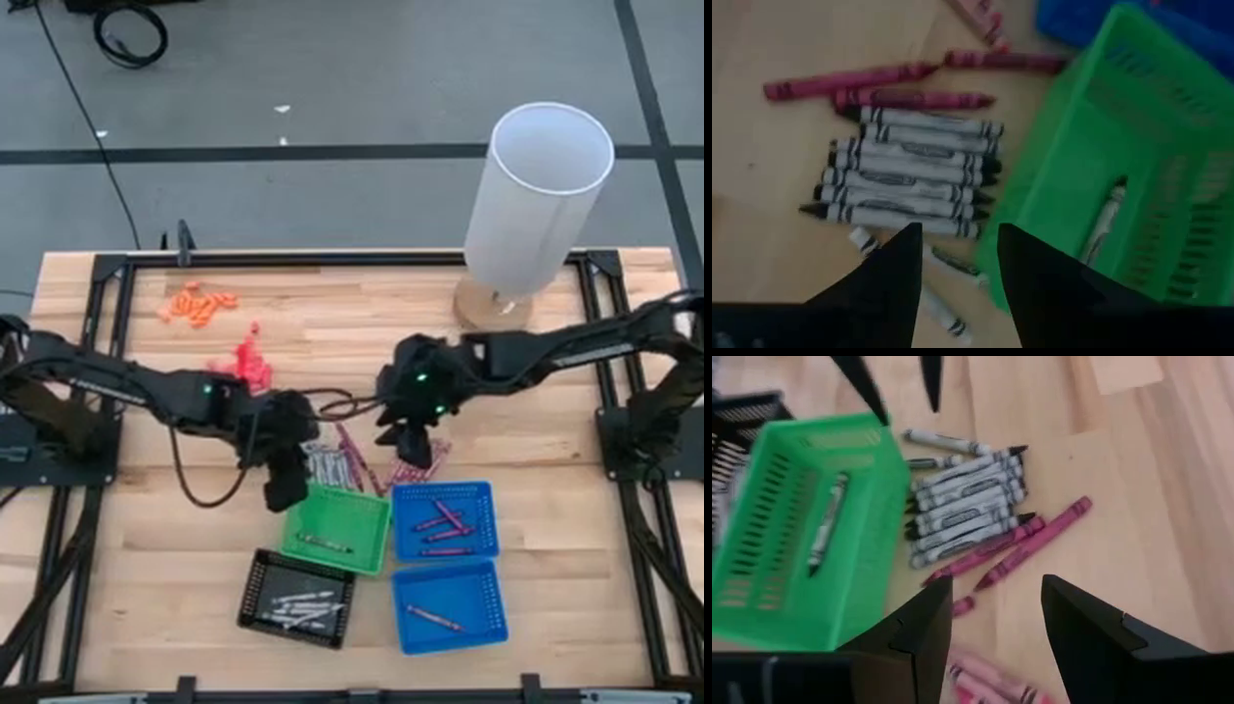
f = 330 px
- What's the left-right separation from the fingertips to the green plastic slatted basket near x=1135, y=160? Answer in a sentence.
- I need to move sideways to line up with the green plastic slatted basket near x=1135, y=160, and the move is 4.8 inches to the right.
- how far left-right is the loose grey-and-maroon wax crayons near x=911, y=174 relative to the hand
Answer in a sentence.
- To be in line with the loose grey-and-maroon wax crayons near x=911, y=174, the fingertips should slide 0.8 inches to the left.
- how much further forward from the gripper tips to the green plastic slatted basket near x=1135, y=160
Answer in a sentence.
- Along the gripper's pointing direction, the green plastic slatted basket near x=1135, y=160 lies ahead of the fingertips by 4.4 inches.
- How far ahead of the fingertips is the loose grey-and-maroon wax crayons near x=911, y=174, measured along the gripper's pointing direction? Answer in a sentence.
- Measured along the approach axis, the fingertips are short of the loose grey-and-maroon wax crayons near x=911, y=174 by 2.6 inches.
